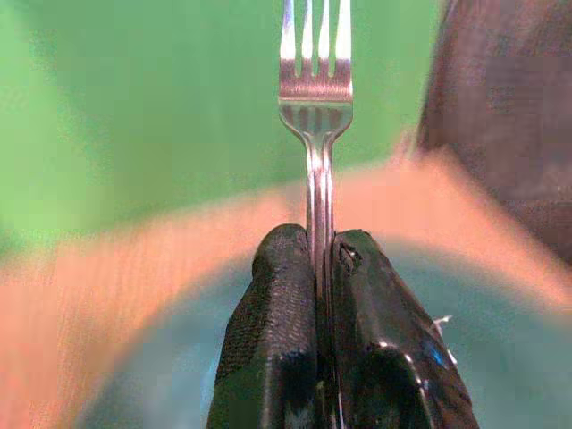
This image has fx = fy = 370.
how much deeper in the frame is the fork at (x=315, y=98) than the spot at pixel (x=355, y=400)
Around 2.2 inches deeper.
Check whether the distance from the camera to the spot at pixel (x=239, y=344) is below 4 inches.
Yes
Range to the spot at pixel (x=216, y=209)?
Close to 9.9 inches.
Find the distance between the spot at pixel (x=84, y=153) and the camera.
Approximately 8.1 inches.
